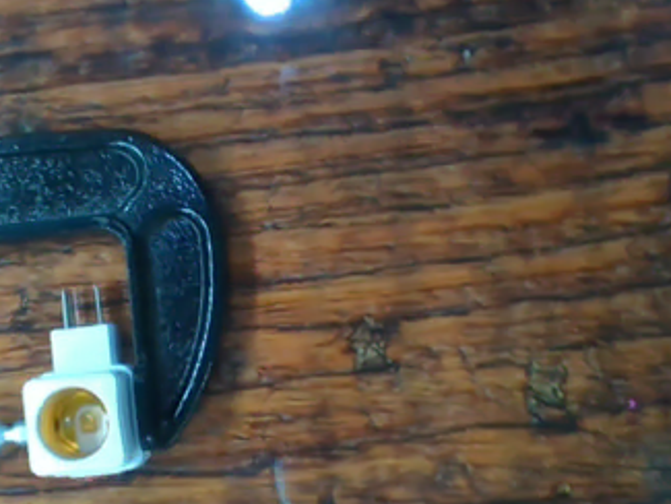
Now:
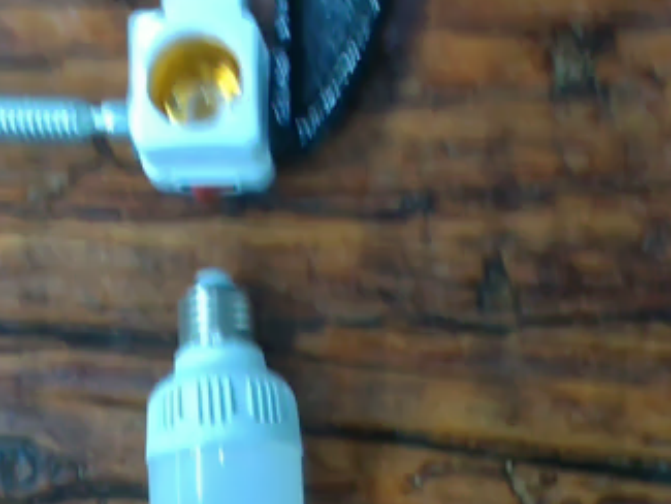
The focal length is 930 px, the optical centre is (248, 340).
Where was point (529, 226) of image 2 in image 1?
[350, 470]
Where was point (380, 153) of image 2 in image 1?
[231, 424]
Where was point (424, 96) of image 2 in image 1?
[259, 378]
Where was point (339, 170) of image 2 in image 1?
[201, 440]
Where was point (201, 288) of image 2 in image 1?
out of view
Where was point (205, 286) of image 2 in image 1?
out of view
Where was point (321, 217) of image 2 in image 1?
[191, 478]
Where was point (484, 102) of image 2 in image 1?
[305, 379]
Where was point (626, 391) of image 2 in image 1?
out of view
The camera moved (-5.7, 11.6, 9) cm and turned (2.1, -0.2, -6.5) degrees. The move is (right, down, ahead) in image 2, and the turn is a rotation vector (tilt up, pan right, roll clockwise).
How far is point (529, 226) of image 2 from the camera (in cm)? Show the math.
Match in image 1: (350, 470)
Lens distortion: small
Corrected for the turn = (350, 470) rotated by (-2.1, 0.2, 6.5) degrees = (336, 516)
Shift in y = 516 − 226 = 290 px
Pixels from centre = 516 − 340 = 176 px
Depth = (focal length × move down − pixels from centre × move ahead) ÷ shift = (930 × 11.6 − 176 × 9) ÷ 290 = (10788 − 1584) ÷ 290 = 9204 ÷ 290 = 31.7 cm
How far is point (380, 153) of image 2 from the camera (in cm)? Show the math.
Match in image 1: (231, 424)
Lens distortion: small
Corrected for the turn = (231, 424) rotated by (-2.1, 0.2, 6.5) degrees = (223, 456)
Shift in y = 456 − 153 = 303 px
Pixels from centre = 456 − 340 = 116 px
Depth = (focal length × move down − pixels from centre × move ahead) ÷ shift = (930 × 11.6 − 116 × 9) ÷ 303 = (10788 − 1044) ÷ 303 = 9744 ÷ 303 = 32.2 cm
